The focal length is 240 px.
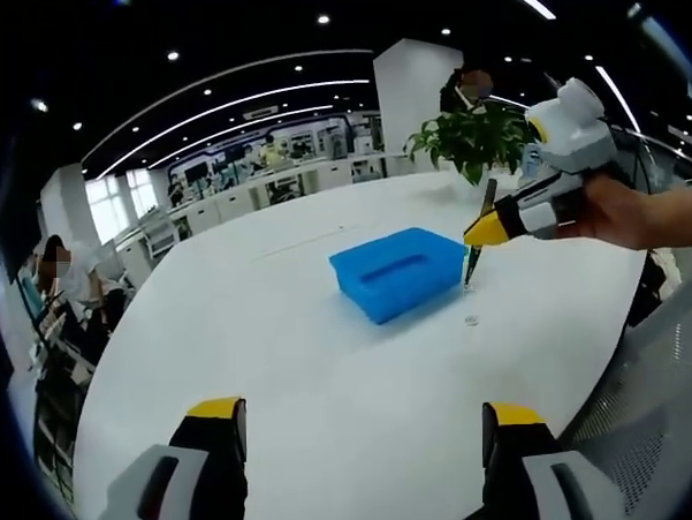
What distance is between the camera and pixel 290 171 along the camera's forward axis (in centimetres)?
279.0

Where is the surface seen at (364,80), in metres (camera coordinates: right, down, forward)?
(0.284, -3.820, 4.091)

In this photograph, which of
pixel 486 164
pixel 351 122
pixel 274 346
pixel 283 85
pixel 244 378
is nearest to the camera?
pixel 244 378

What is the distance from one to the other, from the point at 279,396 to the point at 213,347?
0.149 m

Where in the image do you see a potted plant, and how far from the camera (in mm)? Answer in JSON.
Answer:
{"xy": [476, 136], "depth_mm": 532}

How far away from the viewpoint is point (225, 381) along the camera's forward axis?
0.799 ft

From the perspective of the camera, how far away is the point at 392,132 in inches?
126.60

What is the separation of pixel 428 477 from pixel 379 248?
12.45 inches

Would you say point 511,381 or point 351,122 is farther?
point 351,122

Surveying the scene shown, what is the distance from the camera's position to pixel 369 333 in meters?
0.278

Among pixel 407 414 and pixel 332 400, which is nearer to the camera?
pixel 407 414

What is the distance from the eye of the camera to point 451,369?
208 mm

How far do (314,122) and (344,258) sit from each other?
5.585 m

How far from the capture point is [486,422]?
0.241 feet

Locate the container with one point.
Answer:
(397,273)

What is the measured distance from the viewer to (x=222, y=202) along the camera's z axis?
235.0 centimetres

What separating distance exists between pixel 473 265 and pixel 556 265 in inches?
10.12

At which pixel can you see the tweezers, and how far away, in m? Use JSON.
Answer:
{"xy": [476, 254], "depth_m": 0.221}

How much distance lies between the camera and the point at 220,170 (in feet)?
15.041

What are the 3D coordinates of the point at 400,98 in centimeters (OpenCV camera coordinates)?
(69.2, -228.8, 280.3)
